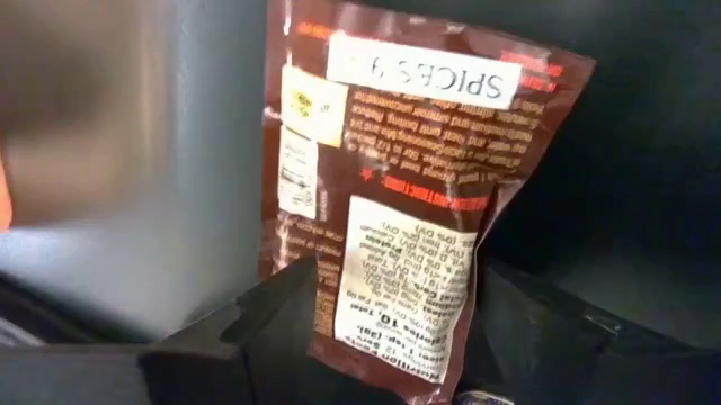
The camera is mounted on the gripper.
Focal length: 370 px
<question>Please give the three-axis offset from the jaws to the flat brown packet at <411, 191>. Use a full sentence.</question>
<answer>Seen from the gripper's frame, the fingertips reach the flat brown packet at <411, 191> by moving 1 millimetre right, 30 millimetres up and 16 millimetres back.</answer>
